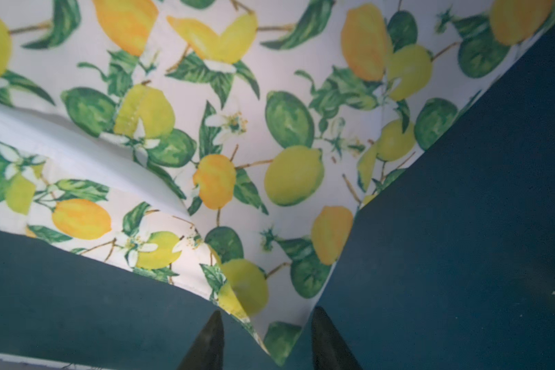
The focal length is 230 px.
If the end effector should aim straight at the fabric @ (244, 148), what in-plane move is needed?
(A) left 0.007 metres, then down 0.055 metres (B) left 0.007 metres, then up 0.055 metres
=> B
Give the along-axis distance from the fingertip plane to the fabric.
(A) 0.026 metres (B) 0.047 metres (C) 0.086 metres
=> B
